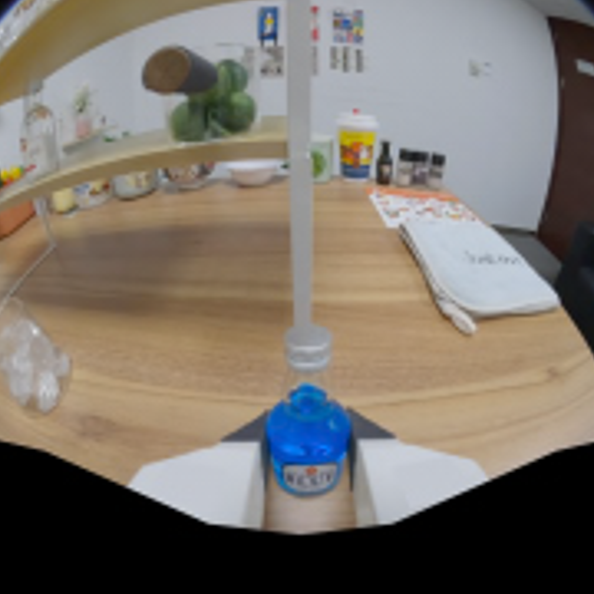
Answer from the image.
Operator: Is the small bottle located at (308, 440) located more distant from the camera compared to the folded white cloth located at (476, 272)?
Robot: no
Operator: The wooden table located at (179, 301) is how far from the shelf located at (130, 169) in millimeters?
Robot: It's about 164 millimeters.
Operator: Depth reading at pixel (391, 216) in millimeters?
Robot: 439 millimeters.
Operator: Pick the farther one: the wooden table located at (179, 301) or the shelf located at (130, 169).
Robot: The wooden table, by depth.
